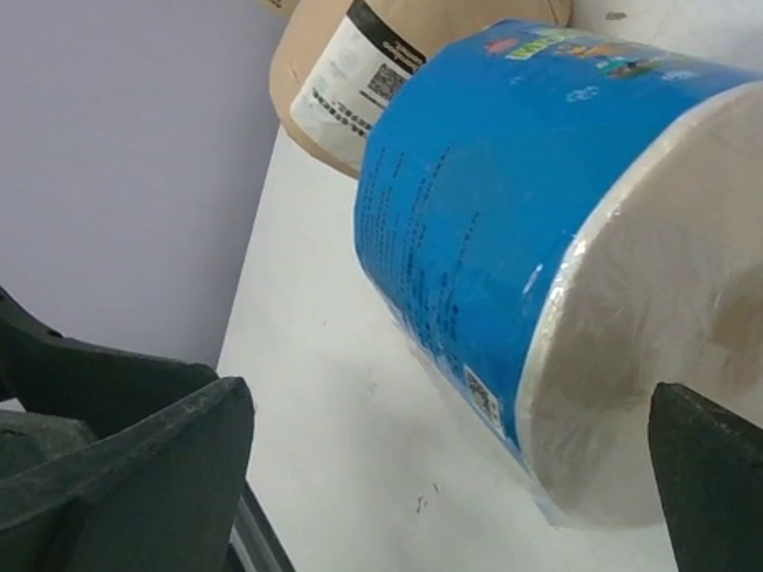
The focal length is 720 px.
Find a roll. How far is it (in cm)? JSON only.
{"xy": [633, 209], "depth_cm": 13.2}
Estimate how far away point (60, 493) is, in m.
0.085
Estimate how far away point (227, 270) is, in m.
0.680
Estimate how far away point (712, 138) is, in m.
0.132
